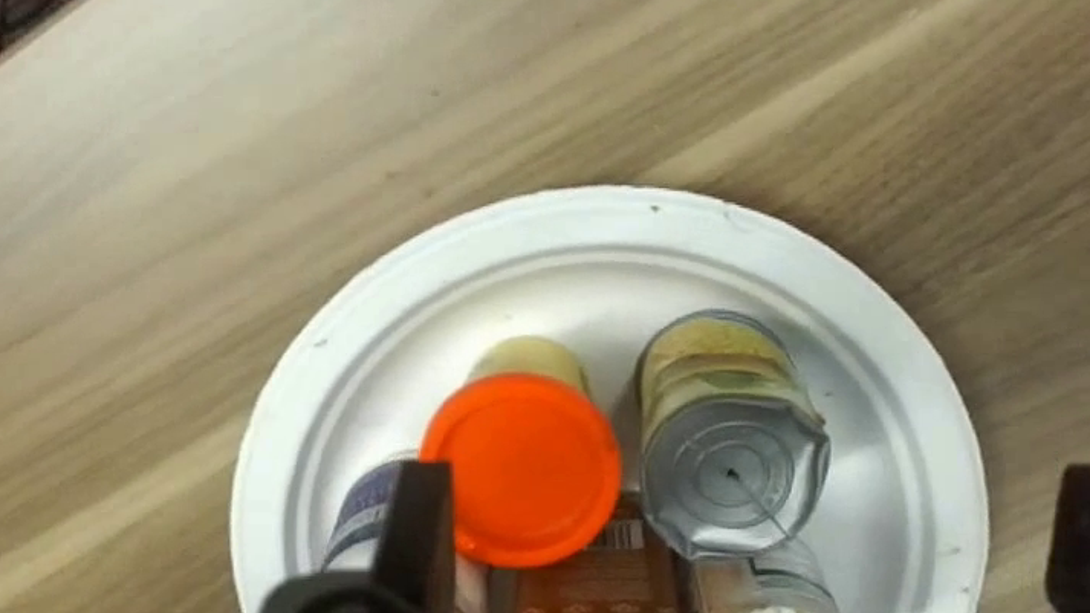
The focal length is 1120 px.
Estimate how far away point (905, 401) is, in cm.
30.8
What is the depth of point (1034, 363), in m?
0.323
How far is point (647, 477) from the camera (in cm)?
26.6
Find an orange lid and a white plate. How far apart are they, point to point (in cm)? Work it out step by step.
Orange lid: pixel (523, 437), depth ≈ 27.7 cm
White plate: pixel (578, 266), depth ≈ 31.1 cm
Offset in the image plane ≈ 4.7 cm
Depth offset = 31.1 − 27.7 = 3.4 cm
Total distance = √(offset in the image plane² + depth offset²) = √(4.7² + 3.4²) = 5.8 cm
